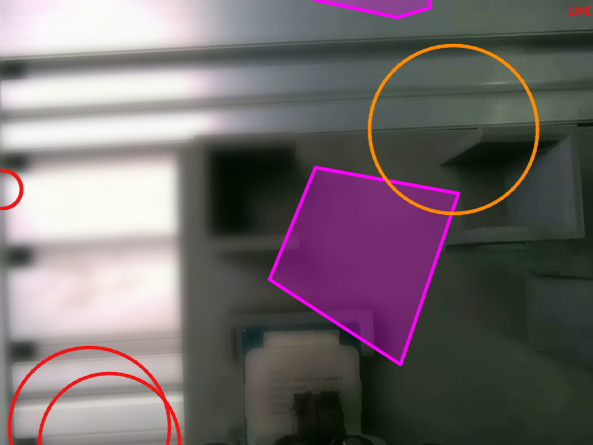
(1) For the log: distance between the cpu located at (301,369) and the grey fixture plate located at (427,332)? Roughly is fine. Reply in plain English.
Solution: Going straight from the cpu located at (301,369) to the grey fixture plate located at (427,332) covers 6 cm.
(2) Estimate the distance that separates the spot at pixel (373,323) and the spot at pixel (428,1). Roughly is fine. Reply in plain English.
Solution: From the spot at pixel (373,323) to the spot at pixel (428,1) it is 14 cm.
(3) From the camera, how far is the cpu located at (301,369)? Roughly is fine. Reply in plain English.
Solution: From where the picture was taken, the cpu located at (301,369) is about 17 cm away.
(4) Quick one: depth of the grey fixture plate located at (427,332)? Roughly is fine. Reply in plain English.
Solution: Seen from the camera, the grey fixture plate located at (427,332) lies at a depth of 18 cm.
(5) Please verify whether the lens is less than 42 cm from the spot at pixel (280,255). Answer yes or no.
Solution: Yes.
